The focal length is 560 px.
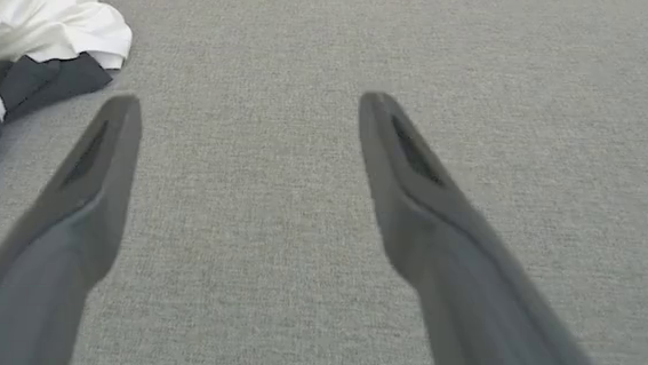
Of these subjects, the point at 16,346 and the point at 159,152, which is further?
the point at 159,152

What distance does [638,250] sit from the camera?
0.26m

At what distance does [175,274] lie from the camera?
239 millimetres

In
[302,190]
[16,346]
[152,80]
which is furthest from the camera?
[152,80]

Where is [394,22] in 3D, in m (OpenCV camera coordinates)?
(0.049, -0.110, 0.383)

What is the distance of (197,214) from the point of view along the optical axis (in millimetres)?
259

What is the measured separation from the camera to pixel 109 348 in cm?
21.8

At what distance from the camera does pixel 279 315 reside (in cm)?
23.2

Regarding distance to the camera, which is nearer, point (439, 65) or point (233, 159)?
point (233, 159)

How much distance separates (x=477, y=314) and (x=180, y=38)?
32.3 centimetres

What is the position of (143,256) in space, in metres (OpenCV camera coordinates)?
(-0.078, 0.033, 0.243)

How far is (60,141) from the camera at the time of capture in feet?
0.93

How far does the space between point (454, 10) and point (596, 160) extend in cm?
15.3

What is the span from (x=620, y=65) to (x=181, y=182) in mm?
268

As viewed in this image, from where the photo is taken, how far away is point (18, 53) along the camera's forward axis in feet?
0.94

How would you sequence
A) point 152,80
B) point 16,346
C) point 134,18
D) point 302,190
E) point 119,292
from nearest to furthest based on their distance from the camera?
point 16,346
point 119,292
point 302,190
point 152,80
point 134,18

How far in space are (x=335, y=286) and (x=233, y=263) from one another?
0.04 metres

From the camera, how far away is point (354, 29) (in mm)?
373

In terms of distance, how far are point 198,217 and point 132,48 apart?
0.497ft

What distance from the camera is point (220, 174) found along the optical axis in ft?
0.90

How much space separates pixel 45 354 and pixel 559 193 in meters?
0.26

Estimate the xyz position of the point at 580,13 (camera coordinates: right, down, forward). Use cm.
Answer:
(17.8, -11.9, 40.6)

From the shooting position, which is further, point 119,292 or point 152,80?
point 152,80
